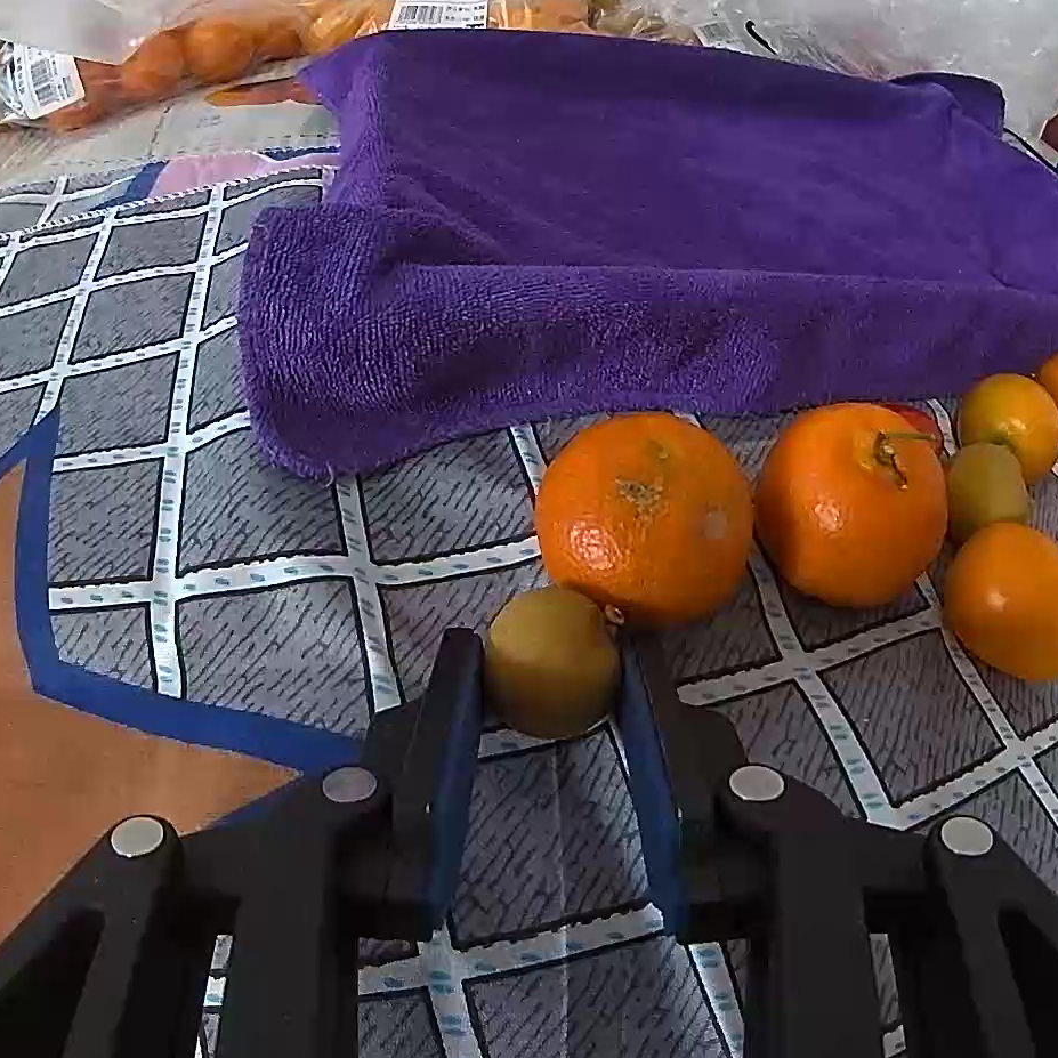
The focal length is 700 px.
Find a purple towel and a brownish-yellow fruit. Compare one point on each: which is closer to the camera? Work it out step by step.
Purple towel: pixel (550, 224), depth ≈ 20.8 cm
Brownish-yellow fruit: pixel (550, 656), depth ≈ 10.8 cm
Comparison: 10.8 < 20.8
Closer: brownish-yellow fruit
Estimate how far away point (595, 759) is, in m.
0.113
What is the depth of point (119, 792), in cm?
9.6
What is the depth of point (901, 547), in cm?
12.4
